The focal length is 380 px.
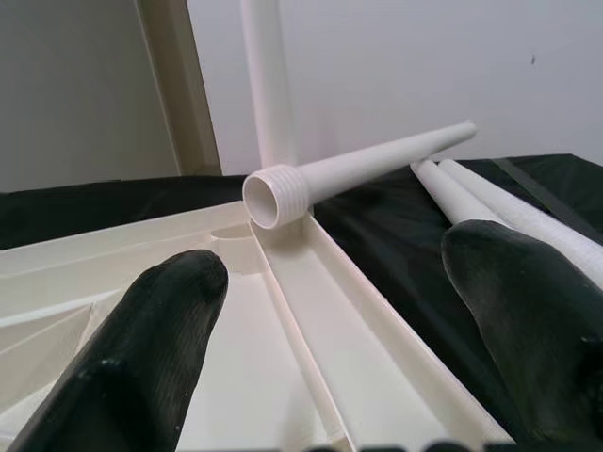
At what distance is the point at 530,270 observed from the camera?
0.070 m

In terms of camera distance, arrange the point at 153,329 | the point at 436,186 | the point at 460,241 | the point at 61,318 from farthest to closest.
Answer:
1. the point at 436,186
2. the point at 61,318
3. the point at 460,241
4. the point at 153,329

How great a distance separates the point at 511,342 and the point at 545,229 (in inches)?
9.23

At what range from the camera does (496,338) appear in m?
0.080

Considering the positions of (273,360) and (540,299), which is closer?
(540,299)

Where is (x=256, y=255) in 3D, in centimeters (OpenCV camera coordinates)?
(-3.5, 2.6, 29.1)

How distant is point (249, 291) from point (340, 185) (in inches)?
4.74

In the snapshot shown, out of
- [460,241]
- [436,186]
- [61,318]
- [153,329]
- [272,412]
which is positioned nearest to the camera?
[153,329]

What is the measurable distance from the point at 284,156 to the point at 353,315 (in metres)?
0.153

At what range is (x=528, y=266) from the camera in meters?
0.071

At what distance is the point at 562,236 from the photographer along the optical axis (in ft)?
0.835

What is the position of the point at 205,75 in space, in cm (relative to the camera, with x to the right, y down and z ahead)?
(-15.9, -24.0, 62.7)

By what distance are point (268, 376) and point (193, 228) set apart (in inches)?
5.71

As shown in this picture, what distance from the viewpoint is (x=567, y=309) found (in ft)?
0.202

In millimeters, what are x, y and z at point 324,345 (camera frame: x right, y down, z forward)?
(13, 72, 221)

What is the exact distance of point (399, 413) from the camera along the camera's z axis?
0.177m

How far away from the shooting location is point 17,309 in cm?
27.8

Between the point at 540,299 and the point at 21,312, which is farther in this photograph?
the point at 21,312

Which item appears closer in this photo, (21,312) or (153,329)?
(153,329)

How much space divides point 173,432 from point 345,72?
61.5 cm

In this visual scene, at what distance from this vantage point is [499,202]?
325mm

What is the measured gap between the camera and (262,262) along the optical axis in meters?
0.286

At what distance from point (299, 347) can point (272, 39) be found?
228 millimetres
